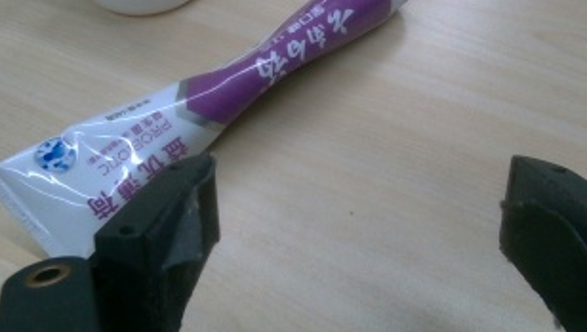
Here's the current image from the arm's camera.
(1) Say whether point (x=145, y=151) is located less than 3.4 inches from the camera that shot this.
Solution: no
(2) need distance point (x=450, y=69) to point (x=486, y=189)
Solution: Approximately 2.6 inches.
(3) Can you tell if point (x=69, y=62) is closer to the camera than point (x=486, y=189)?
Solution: no
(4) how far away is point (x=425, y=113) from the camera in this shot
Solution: Approximately 7.1 inches.
